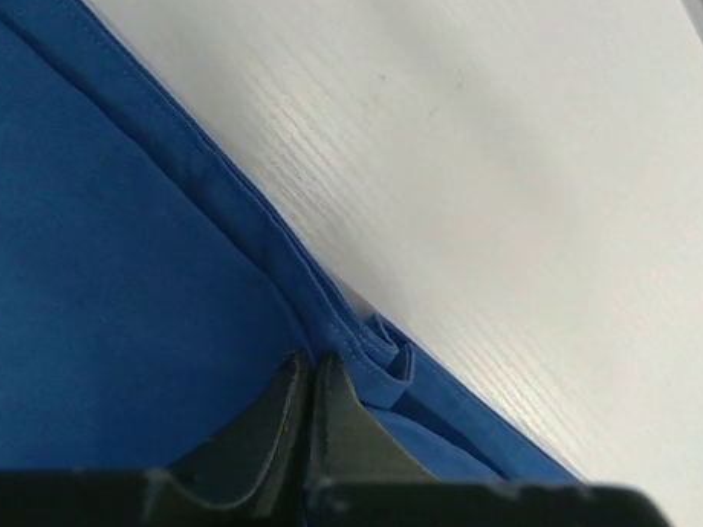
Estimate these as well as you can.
Input: Say whether the surface at (231, 431) sits closer to the lens than the surface at (648, 161) does.
Output: Yes.
Input: Say whether the surface at (680, 168) sits closer to the lens than the surface at (185, 478) does.
Output: No.
Input: From the camera, how far is the white table near (543, 182) (m)? Number only.
Output: 0.192
Input: 0.4 metres: is the surface at (440, 411) farther than that from the camera?
Output: No.
Input: Estimate the true distance between the white table near (543, 182) and the surface at (680, 168). [m] Number only.
Output: 0.052
Input: What's the as-the-crow-flies distance from the surface at (231, 431) to the surface at (440, 411) (m)? Number only.
Output: 0.115
